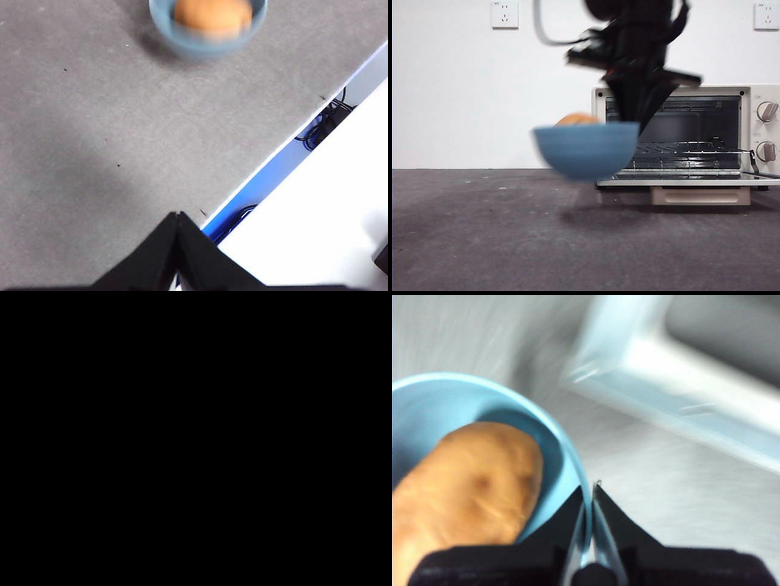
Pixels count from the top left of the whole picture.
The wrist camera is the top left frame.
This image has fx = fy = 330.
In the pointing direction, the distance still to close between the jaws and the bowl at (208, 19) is 29.7 centimetres.
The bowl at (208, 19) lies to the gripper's right.
